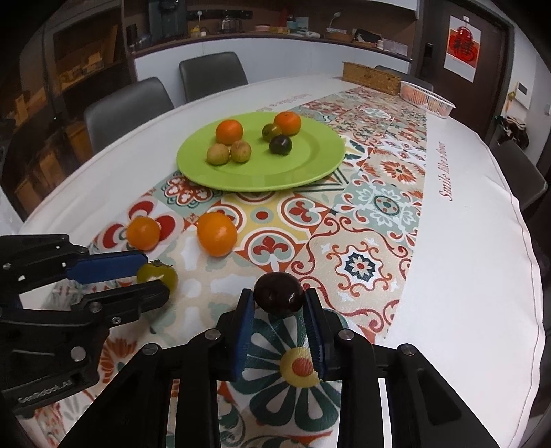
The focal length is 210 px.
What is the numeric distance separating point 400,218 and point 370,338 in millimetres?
133

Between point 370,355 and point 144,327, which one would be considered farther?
point 144,327

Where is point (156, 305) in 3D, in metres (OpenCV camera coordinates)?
(-0.071, 0.039, 0.104)

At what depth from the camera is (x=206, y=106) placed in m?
0.43

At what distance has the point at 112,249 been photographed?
0.560 ft

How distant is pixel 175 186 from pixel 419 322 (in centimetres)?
28.3

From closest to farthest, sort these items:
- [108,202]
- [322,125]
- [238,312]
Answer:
[238,312]
[108,202]
[322,125]

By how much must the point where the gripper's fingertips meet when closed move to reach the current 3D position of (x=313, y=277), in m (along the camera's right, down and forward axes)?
(0.025, -0.006, 0.029)

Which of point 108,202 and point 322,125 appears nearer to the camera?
point 108,202

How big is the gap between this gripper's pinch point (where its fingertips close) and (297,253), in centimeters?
5.0

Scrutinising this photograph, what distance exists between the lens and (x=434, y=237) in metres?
0.18

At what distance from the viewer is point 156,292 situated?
101mm

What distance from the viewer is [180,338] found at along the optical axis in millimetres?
126

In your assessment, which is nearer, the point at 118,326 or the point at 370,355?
the point at 370,355

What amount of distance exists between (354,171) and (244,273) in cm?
18.7

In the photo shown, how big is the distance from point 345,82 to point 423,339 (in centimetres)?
95.3

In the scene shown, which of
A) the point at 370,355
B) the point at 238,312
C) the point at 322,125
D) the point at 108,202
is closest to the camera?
the point at 370,355

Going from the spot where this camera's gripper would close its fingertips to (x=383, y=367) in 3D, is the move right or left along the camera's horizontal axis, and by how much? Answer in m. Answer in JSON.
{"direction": "right", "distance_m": 0.037}

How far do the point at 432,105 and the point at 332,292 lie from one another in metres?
0.86

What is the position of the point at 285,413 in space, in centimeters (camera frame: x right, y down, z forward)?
(0.4, 10.8, 9.8)

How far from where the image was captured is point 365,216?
199 millimetres

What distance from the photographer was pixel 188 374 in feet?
0.17

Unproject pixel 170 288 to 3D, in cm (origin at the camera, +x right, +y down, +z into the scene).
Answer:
(-6.8, 3.2, 11.9)

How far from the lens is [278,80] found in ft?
2.13

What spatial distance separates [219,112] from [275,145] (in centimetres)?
25.7

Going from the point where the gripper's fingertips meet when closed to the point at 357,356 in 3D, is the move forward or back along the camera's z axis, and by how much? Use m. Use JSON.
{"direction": "back", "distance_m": 0.067}

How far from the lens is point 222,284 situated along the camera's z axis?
0.15 m
